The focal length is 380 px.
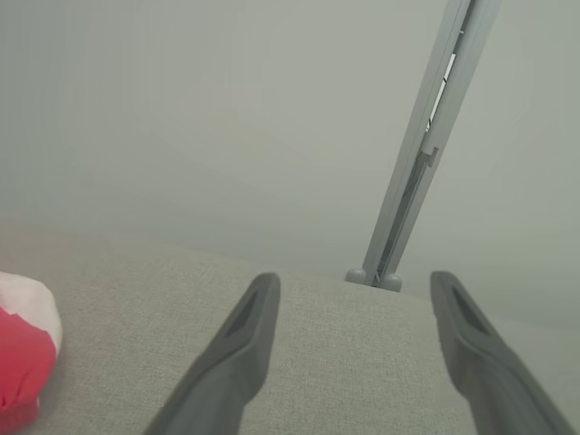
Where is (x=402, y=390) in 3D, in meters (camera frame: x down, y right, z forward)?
(0.139, 0.089, 0.281)

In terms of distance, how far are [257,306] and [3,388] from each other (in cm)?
19.3

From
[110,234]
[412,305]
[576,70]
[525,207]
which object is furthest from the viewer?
[525,207]

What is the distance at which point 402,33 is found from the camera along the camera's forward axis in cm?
57.8

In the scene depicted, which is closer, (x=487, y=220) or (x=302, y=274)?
(x=302, y=274)

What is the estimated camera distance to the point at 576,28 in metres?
0.54

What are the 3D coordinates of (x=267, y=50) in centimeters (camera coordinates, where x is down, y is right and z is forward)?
(-25.6, -3.1, 62.1)

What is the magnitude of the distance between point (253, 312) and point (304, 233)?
25.05 inches

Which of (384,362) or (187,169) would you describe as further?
(187,169)

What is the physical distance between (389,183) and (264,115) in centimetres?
24.1

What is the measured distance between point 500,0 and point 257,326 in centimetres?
66.6

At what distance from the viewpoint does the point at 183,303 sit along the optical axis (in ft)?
1.15

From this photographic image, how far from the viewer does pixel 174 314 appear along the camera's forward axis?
332 millimetres

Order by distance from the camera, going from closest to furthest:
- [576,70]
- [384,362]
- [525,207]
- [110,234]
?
[384,362] < [110,234] < [576,70] < [525,207]

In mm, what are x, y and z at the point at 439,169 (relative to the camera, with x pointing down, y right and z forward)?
(-89, 267, 655)

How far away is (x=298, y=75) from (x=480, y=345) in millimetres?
611

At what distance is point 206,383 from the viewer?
0.07m

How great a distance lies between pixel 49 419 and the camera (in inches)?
8.99

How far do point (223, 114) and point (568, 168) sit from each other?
60.6 centimetres

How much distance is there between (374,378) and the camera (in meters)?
0.29

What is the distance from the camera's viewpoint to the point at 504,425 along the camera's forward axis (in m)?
0.06

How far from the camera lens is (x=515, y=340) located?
1.247ft

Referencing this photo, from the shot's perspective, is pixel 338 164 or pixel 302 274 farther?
pixel 338 164
